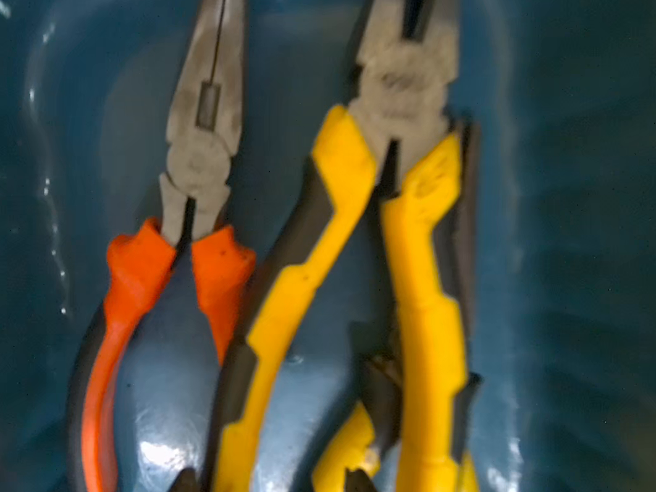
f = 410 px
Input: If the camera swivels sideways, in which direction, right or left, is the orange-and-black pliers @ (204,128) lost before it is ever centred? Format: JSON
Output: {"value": "right"}
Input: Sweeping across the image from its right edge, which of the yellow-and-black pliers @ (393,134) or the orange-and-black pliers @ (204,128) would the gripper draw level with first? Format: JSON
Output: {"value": "the yellow-and-black pliers"}
